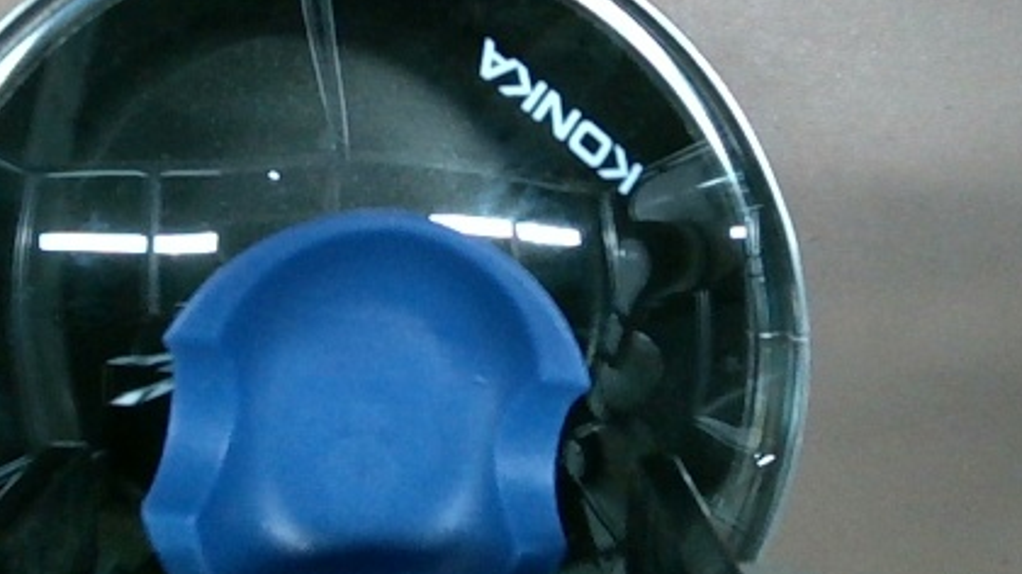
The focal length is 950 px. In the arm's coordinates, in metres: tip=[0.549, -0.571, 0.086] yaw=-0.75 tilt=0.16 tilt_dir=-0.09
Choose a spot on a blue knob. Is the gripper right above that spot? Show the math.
Blue knob: at (366, 458)
Going straight down, the gripper lands at: (362, 510)
Error right in the image: about -0.001 m
Error up in the image: about 0.021 m
Image right, in the arm's axes = (cos(yaw), sin(yaw)) = (cos(-0.75), sin(-0.75)) = (0.732, -0.682)
Image up, in the arm's axes = (-sin(yaw), cos(yaw)) = (0.682, 0.732)
Move = error right * image right + error up * image up = -0.001 * (0.732, -0.682) + 0.021 * (0.682, 0.732) = (0.014, 0.016) m
New position = tip + move = (0.549, -0.571) + (0.014, 0.016) = (0.563, -0.555) m
Distance to move = sqrt(0.014^2 + 0.016^2) = 0.021 m
Lined up (within 0.02 m)? 0.021 >= 0.02, so no
